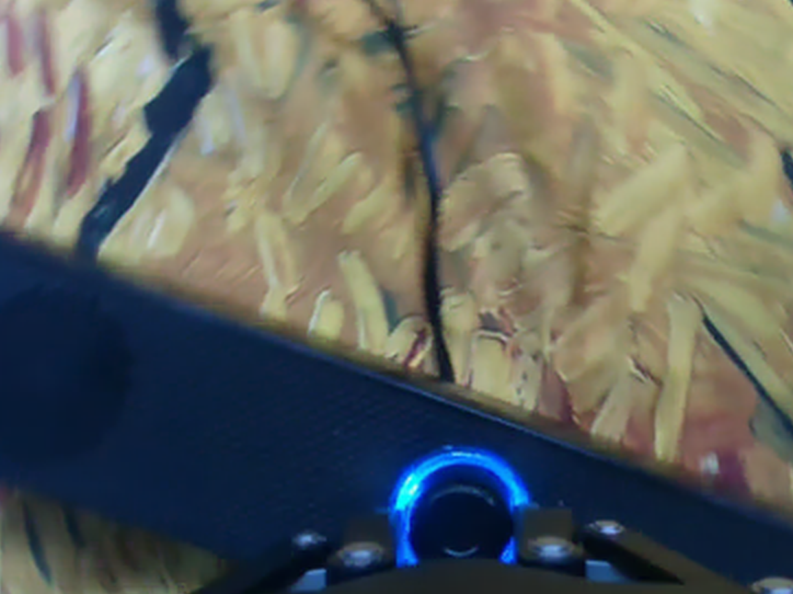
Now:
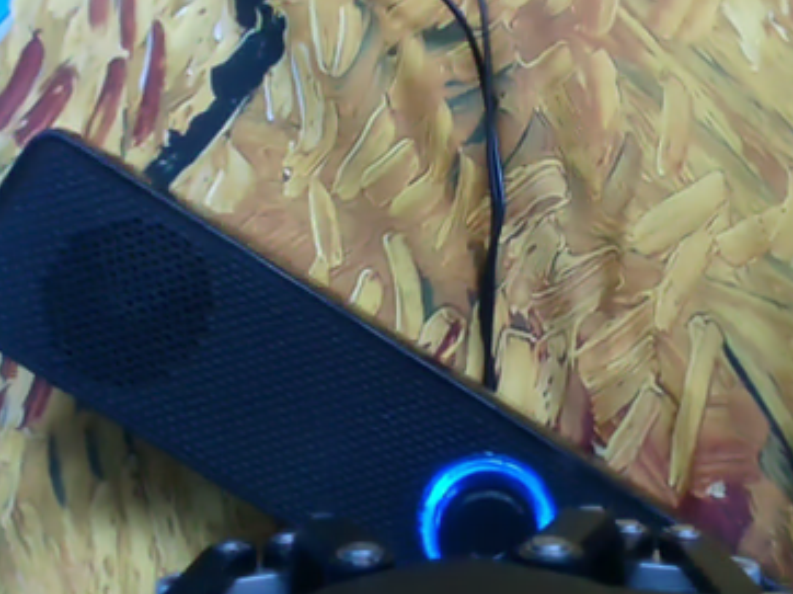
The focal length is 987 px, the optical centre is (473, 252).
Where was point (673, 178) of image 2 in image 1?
[635, 157]
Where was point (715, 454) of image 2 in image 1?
[704, 427]
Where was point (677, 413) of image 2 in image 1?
[660, 392]
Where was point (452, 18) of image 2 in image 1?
[383, 22]
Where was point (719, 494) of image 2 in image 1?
[712, 465]
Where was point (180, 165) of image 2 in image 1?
[117, 212]
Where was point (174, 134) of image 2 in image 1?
[108, 181]
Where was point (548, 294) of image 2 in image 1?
[517, 291]
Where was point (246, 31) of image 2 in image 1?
[174, 63]
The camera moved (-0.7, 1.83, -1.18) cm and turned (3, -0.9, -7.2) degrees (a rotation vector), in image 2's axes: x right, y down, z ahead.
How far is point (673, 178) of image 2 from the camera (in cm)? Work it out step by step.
Same point in image 1: (635, 157)
Lens distortion: small
Without the rotation = (635, 157) rotated by (-3, 0.9, 7.2) degrees = (658, 231)
Parallax in y = 231 − 178 = 53 px
Pixels from centre = 231 − 252 = -21 px
Depth = (focal length × move down − pixels from centre × move ahead) / parallax = (987 × 1.83 − (-21) × (-1.18)) / 53 = (1806.21 − 24.78) / 53 = 1781.43 / 53 = 33.6 cm
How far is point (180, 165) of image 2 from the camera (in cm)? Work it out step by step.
Same point in image 1: (117, 212)
Lens distortion: small
Without the rotation = (117, 212) rotated by (-3, 0.9, 7.2) degrees = (140, 221)
Parallax in y = 221 − 165 = 56 px
Pixels from centre = 221 − 252 = -31 px
Depth = (focal length × move down − pixels from centre × move ahead) / parallax = (987 × 1.83 − (-31) × (-1.18)) / 56 = (1806.21 − 36.58) / 56 = 1769.63 / 56 = 31.6 cm
